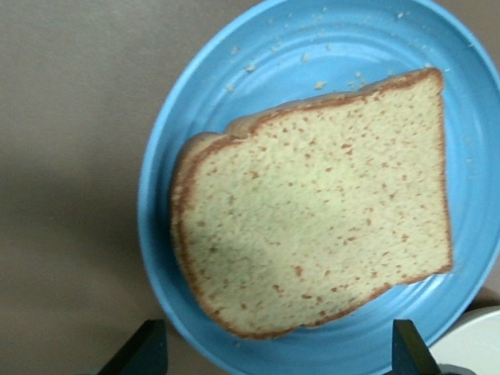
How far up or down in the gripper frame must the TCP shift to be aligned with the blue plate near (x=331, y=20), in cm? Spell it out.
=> up: fourteen centimetres
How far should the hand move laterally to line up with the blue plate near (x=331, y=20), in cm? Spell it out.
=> right: two centimetres
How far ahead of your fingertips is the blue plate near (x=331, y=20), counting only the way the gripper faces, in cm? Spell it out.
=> two centimetres
